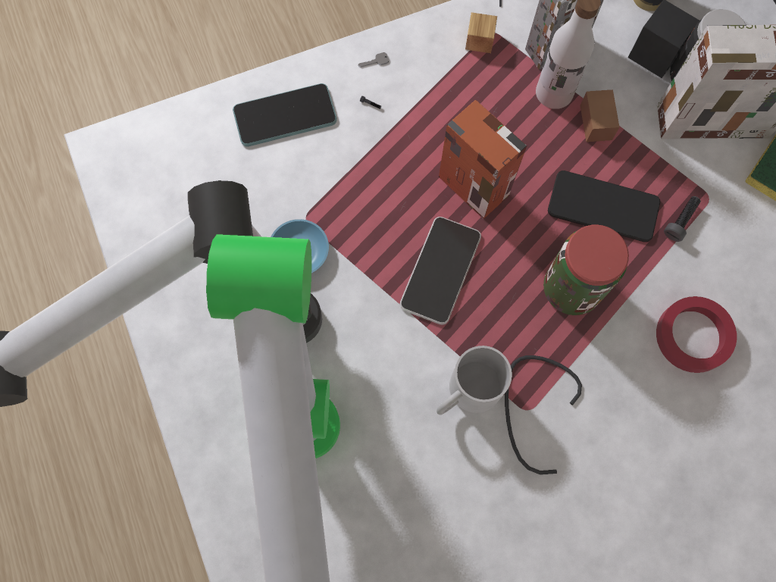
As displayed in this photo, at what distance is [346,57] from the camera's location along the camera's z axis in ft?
4.410

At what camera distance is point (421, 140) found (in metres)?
1.302

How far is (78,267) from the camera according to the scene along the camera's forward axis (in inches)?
86.53

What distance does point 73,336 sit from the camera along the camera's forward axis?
2.726 feet

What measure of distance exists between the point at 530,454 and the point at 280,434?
1.864ft

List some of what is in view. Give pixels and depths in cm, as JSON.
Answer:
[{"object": "jar", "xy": [586, 270], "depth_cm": 108.1}, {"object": "phone", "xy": [284, 114], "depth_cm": 130.4}]

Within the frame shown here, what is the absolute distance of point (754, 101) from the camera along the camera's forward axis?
1196 mm

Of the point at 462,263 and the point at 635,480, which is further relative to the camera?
the point at 462,263

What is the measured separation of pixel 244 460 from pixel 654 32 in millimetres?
875

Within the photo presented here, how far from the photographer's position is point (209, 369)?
1.194 m

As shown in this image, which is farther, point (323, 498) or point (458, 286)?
point (458, 286)

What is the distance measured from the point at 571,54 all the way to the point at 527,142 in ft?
0.543

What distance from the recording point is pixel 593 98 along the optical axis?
1.278 metres

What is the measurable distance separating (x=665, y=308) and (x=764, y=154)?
11.58 inches

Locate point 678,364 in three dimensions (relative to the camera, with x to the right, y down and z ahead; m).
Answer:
(0.414, 0.105, 1.189)

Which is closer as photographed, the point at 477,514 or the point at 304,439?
the point at 304,439

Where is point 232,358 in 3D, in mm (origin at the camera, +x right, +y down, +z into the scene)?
(-224, 96, 1199)

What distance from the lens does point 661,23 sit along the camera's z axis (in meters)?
1.268
